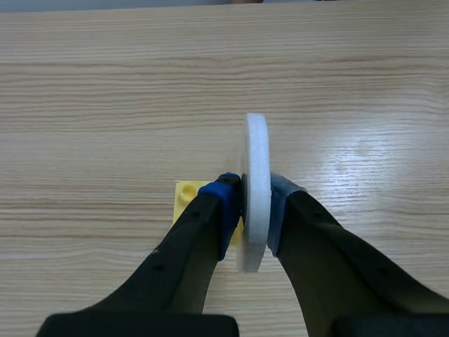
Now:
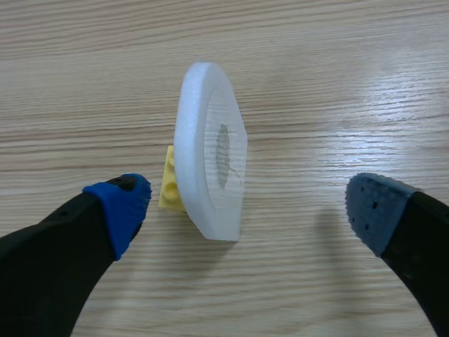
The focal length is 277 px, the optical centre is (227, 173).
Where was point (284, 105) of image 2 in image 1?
hidden
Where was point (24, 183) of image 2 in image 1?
[29, 248]
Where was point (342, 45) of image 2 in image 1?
[305, 147]
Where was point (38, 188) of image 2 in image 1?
[43, 254]
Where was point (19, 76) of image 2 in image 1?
[33, 148]
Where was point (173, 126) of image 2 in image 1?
[168, 204]
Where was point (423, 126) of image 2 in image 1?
[364, 217]
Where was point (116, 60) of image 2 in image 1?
[121, 142]
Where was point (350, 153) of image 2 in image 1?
hidden
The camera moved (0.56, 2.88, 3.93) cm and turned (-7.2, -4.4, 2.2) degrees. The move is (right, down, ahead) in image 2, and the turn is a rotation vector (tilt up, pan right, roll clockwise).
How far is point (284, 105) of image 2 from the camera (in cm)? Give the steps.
Match in image 1: hidden, so can't triangulate
Depth ≈ 16.5 cm
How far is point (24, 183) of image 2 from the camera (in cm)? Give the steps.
Match in image 1: (29, 248)
Lens distortion: small
Corrected for the turn = (29, 248) rotated by (7.2, 4.4, -2.2) degrees = (66, 216)
Parallax in x = 66 - 24 = 42 px
Pixels from centre = 66 - 227 = -161 px
Depth = (focal length × move right - pixels from centre × move ahead) / parallax = (277 × 0.56 - (-161) × 3.93) / 42 = (155.12 - (-632.73)) / 42 = 787.85 / 42 = 18.8 cm
